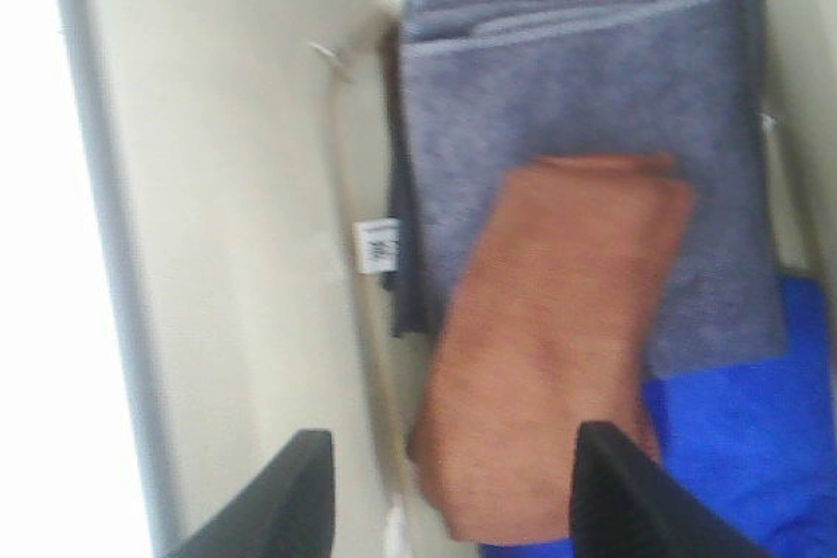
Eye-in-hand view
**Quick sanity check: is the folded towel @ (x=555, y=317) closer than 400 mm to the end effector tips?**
Yep

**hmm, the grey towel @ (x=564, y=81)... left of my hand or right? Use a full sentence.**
To bring the tool in line with the grey towel @ (x=564, y=81), nudge it right.

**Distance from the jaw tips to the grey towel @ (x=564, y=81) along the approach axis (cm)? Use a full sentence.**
The approach-axis offset between the TCP and the grey towel @ (x=564, y=81) is 26.5 cm.

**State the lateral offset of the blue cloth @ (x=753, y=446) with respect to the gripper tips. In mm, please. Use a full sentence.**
The left/right gap between the gripper fingers and the blue cloth @ (x=753, y=446) measures 147 mm to the right.

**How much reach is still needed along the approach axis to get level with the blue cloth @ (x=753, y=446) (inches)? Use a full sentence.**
Depth-wise, along the approach, the blue cloth @ (x=753, y=446) lies in front of the fingers by 7.6 in.

